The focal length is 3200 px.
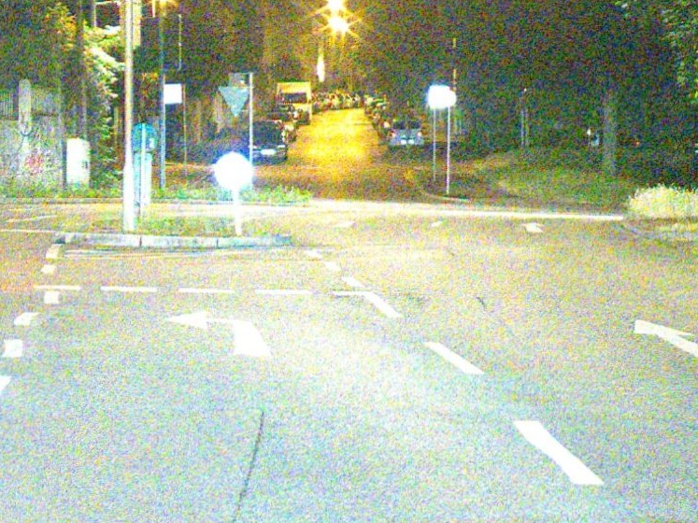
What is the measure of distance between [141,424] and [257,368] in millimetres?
3663

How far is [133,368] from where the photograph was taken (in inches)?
793

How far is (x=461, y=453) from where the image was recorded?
15397 mm

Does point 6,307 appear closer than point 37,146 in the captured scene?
Yes

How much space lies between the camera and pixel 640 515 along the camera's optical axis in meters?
12.8

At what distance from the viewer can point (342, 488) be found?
45.1ft

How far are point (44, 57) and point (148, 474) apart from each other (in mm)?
60111

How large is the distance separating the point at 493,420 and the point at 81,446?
2.64 meters

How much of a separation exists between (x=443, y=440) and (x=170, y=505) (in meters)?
3.33

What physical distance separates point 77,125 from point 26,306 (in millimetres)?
48551

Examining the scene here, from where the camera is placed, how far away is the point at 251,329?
23.8m

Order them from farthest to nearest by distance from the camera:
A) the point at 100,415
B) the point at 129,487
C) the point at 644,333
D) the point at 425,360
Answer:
the point at 644,333
the point at 425,360
the point at 100,415
the point at 129,487

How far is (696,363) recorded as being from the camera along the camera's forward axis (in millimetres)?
21363

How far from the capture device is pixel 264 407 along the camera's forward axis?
17.5 metres

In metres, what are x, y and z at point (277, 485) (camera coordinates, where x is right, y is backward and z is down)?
(-0.31, -13.84, 0.96)

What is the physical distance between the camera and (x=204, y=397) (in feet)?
59.2

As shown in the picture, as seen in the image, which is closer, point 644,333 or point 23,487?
point 23,487

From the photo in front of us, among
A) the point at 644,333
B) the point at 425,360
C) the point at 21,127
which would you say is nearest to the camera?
the point at 425,360

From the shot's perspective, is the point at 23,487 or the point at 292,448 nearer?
the point at 23,487

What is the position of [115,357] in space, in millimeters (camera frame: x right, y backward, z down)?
(-1527, -20951, 620)

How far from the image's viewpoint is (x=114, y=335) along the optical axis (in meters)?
22.8

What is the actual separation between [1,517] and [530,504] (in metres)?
2.21

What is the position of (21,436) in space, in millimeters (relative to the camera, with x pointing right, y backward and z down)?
(-1618, -15859, 859)
